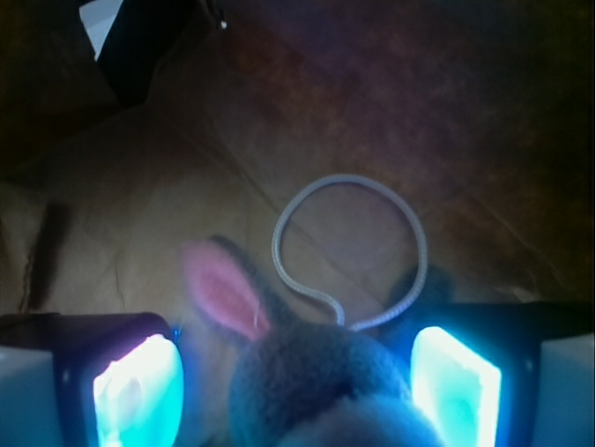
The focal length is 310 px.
The distance from the camera to point (56, 86) is 74 mm.
The distance from the camera to point (104, 83) is 78 mm.
The distance from the camera to point (103, 53) is 75 mm.
The distance from the camera to point (105, 101) is 79 mm.
